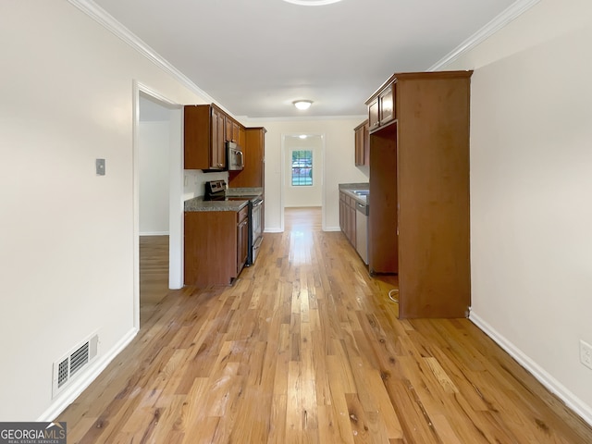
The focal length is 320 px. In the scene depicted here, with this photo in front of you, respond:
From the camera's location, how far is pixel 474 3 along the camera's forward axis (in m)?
2.08

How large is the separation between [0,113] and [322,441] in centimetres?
207

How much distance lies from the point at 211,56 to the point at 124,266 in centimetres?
208

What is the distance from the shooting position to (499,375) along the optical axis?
2.01 meters

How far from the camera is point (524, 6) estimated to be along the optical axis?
2021mm

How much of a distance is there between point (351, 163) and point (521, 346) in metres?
5.04

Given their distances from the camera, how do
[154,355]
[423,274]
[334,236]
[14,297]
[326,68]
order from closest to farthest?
[14,297]
[154,355]
[423,274]
[326,68]
[334,236]

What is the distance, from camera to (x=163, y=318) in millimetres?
2881

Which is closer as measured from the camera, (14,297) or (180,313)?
(14,297)

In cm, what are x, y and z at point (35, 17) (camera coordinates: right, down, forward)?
(-130, -102, 158)

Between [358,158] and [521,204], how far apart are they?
436cm

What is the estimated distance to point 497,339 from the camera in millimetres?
2404

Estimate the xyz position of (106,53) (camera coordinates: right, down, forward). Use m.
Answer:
(-1.28, -1.15, 2.15)

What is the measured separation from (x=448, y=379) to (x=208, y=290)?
252cm

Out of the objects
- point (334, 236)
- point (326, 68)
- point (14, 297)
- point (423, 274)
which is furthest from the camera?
point (334, 236)

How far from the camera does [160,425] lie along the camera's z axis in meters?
1.60

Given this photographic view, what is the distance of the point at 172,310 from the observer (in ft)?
10.0

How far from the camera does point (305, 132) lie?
6.70 meters

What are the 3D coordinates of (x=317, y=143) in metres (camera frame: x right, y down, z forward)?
(0.81, -2.90, 11.78)

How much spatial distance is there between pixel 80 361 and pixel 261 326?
129 cm

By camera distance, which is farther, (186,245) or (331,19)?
(186,245)

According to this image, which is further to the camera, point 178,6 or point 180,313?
point 180,313

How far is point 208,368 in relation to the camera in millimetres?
2102
